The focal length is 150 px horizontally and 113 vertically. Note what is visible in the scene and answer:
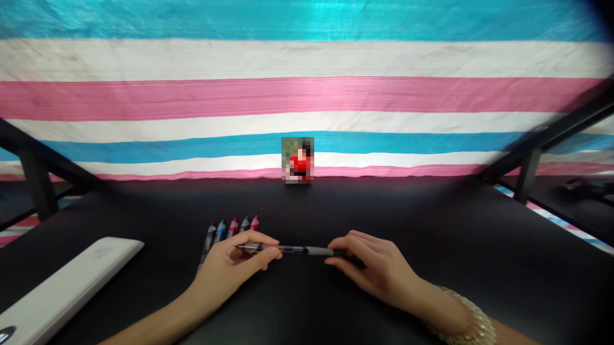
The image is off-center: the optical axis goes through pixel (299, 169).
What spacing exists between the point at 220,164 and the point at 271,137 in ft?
0.54

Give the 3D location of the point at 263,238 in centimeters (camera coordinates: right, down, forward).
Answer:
(-5.1, 12.9, 20.9)

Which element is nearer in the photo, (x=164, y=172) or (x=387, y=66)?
(x=387, y=66)

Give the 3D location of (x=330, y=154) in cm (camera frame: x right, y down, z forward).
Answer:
(8.5, -5.0, 39.5)

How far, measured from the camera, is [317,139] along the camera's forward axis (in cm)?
36.3

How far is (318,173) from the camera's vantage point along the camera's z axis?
0.43 m

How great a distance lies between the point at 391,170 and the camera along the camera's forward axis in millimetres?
431

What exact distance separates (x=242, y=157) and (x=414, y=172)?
0.50 m

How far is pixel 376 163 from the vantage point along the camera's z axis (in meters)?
0.41

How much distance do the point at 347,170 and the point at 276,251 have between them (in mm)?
326

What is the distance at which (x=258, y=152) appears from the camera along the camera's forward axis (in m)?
0.38

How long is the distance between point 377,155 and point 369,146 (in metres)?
0.05

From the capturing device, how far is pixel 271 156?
385 mm

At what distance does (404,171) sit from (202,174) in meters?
0.59

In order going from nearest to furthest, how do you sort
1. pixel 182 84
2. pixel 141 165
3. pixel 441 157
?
pixel 182 84
pixel 141 165
pixel 441 157

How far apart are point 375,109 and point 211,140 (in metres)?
0.36

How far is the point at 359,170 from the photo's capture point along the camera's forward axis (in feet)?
1.42

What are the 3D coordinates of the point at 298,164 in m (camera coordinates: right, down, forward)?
(-0.001, -0.016, 0.392)

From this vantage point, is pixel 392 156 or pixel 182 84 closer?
pixel 182 84

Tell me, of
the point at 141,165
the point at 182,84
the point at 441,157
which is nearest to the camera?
the point at 182,84

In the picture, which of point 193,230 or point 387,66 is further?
point 193,230

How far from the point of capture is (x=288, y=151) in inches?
13.72

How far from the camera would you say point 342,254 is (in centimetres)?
20.4
